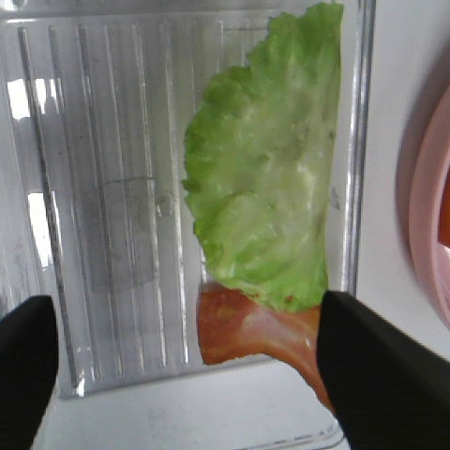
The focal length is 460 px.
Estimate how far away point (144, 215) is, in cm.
20.8
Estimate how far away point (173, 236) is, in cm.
21.4
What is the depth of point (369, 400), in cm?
9.4
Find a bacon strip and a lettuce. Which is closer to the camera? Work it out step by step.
Bacon strip: pixel (237, 327), depth ≈ 22.5 cm
Lettuce: pixel (260, 135), depth ≈ 15.4 cm
Depths: 15.4 < 22.5
Answer: lettuce
